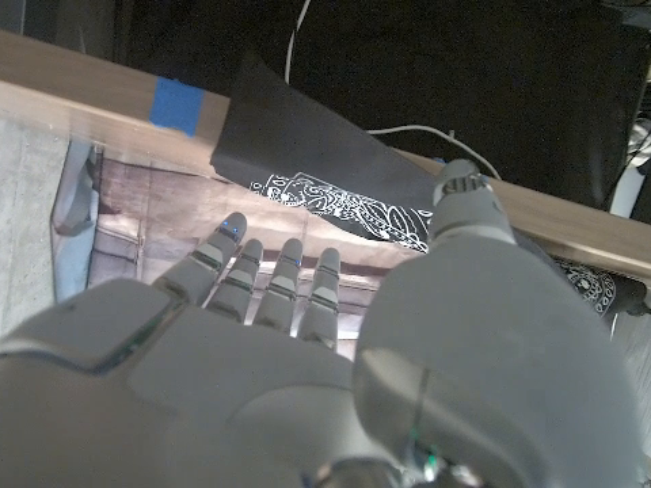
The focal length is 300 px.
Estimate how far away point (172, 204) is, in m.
0.89
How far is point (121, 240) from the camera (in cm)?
88.6
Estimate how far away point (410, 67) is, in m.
0.81
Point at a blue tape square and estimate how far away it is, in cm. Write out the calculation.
Location: (178, 105)
Endpoints: (153, 102), (200, 111)
Apparent size = sqrt((200 - 153)^2 + (111 - 102)^2) = 48 px
Physical size: about 2.5 cm
Distance = focal length * physical size / apparent size = 300 * 2.5 / 48 = 15.6 cm
